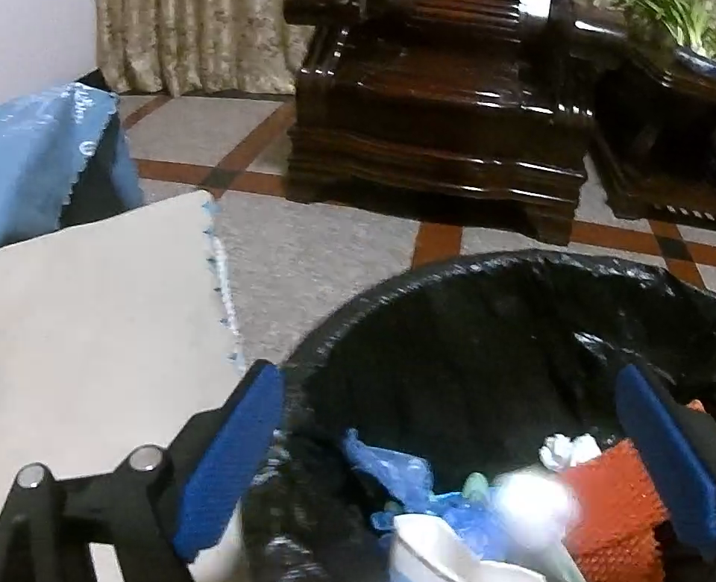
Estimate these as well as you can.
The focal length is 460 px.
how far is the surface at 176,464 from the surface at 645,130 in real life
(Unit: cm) ~140.0 centimeters
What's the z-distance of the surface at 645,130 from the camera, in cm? ~107.5 centimeters
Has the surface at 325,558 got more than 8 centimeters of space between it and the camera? yes
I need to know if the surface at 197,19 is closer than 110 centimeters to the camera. no
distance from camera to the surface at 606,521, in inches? ~9.8 inches
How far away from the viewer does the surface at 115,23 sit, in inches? ~71.9 inches
